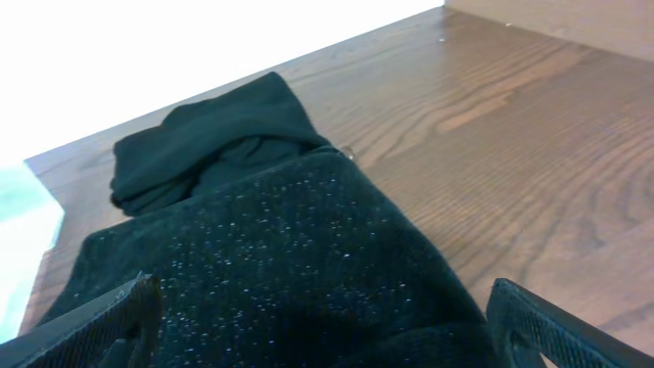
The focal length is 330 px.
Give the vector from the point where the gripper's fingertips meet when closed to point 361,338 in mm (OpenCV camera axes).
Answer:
(20, 48, 80)

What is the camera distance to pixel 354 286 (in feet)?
0.634

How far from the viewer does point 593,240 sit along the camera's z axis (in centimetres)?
24.6

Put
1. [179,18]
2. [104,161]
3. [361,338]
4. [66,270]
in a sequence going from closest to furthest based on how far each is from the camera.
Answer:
[361,338] → [66,270] → [104,161] → [179,18]

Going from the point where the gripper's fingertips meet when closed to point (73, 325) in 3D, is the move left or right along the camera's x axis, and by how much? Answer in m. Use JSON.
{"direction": "left", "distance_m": 0.049}

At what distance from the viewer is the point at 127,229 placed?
270 millimetres

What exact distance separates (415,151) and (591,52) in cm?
30.4

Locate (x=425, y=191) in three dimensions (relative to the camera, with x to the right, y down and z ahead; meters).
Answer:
(0.096, 0.009, 0.313)

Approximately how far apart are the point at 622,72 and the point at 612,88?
1.68 inches

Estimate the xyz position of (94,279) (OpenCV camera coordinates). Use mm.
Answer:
(-168, 71, 241)

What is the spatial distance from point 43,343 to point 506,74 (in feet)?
1.673

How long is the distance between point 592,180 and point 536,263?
0.354ft

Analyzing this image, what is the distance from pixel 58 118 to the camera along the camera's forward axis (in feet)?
1.694

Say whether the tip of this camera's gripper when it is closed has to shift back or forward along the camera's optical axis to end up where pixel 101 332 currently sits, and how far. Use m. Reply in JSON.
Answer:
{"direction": "back", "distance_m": 0.024}

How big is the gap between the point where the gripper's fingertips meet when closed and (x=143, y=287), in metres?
0.049

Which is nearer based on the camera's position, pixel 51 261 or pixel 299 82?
pixel 51 261

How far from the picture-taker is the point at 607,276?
0.225 meters

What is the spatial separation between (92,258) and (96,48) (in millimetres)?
377

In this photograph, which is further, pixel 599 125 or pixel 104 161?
pixel 104 161

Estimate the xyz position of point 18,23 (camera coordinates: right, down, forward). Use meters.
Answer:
(-0.403, -0.211, 0.436)

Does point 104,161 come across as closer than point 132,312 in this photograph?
No

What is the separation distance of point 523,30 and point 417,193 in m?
0.401

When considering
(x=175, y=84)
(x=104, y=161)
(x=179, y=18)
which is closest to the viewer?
(x=104, y=161)

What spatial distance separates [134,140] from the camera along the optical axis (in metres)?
0.378

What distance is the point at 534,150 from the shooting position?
0.325m

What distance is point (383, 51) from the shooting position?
1.835ft

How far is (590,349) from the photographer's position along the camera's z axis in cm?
6.1
